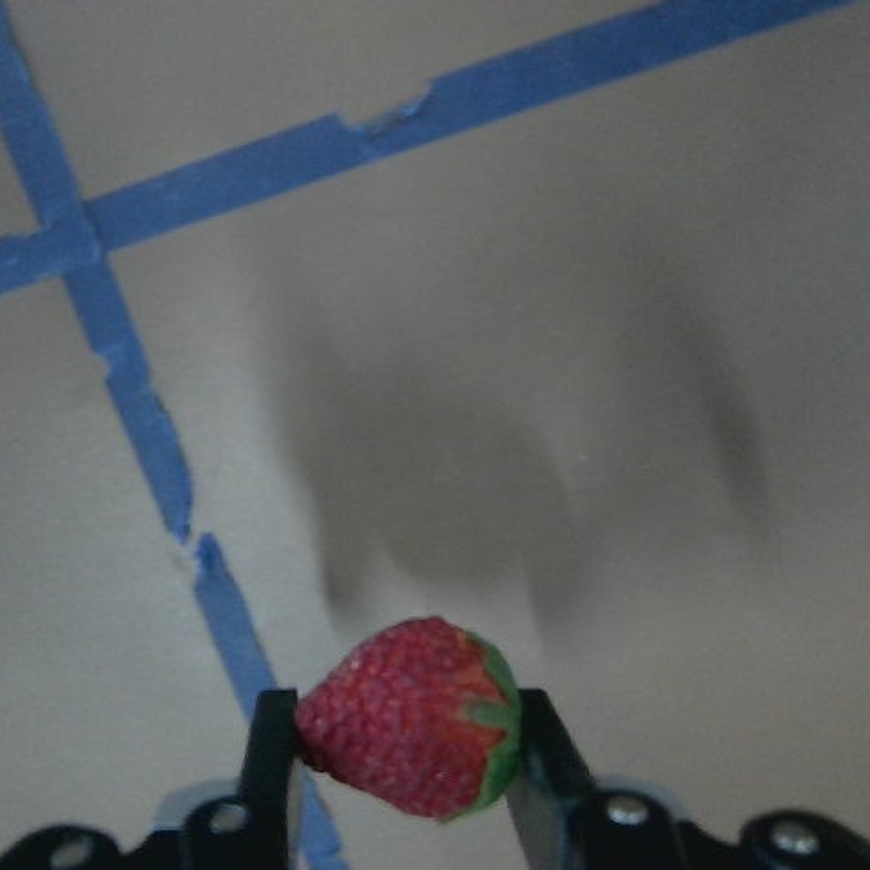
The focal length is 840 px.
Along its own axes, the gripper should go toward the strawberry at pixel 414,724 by 0.000 m to the right and 0.016 m up.
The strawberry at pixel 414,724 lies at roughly 0.132 m from the camera.
